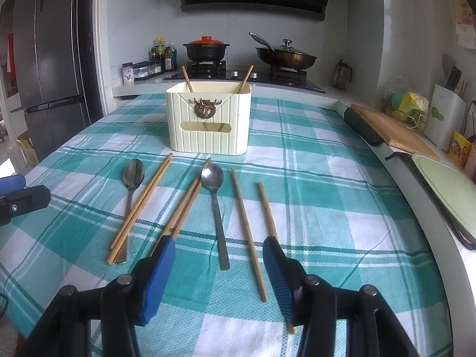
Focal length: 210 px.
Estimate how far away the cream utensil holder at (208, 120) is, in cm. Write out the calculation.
Real span ≈ 15.6 cm
Edges: (167, 114), (249, 119)
Apparent span = √((249 - 167)² + (119 - 114)²) = 82 px
Distance = focal length · real span / apparent span = 210 · 15.6 / 82 = 40.0 cm
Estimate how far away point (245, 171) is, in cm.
36.2
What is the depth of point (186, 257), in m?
0.223
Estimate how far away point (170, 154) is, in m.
0.398
